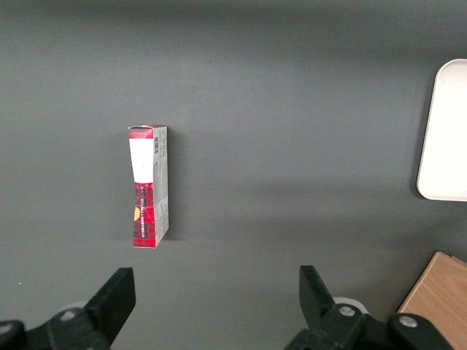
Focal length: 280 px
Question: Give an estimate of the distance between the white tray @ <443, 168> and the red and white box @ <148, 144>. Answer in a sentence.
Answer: The red and white box @ <148, 144> lies at a distance from the white tray @ <443, 168> of about 55.0 cm.

